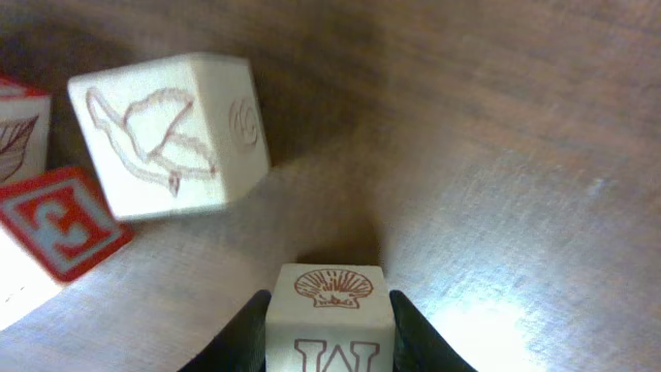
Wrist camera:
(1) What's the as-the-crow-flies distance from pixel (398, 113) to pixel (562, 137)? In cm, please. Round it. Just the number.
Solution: 4
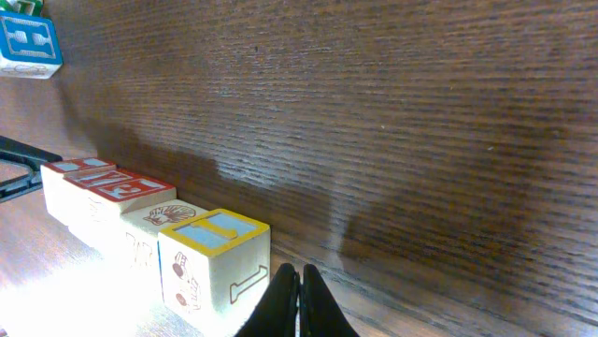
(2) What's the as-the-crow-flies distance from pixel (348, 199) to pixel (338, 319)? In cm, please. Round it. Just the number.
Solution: 4
